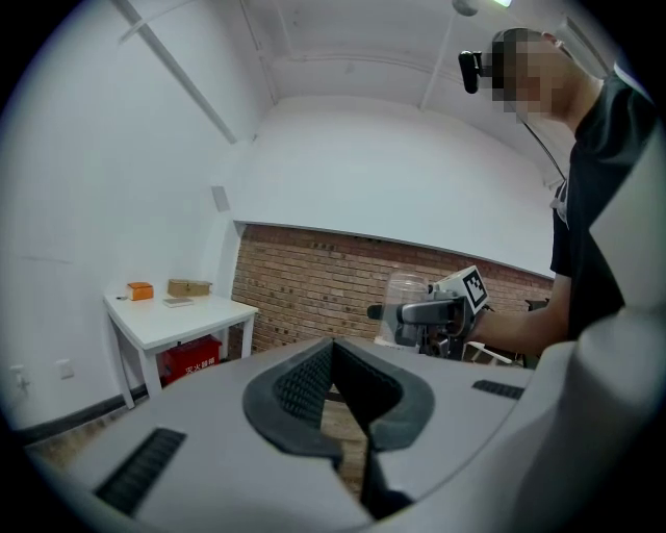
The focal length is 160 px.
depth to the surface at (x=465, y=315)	181 mm
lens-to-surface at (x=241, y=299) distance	1276 mm
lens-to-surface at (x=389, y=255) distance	1200 mm
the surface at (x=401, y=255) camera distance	1192 mm
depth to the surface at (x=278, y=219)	1153 mm
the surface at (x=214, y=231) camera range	1138 mm
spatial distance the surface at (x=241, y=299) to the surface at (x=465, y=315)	1500 mm
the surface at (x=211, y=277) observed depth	1108 mm
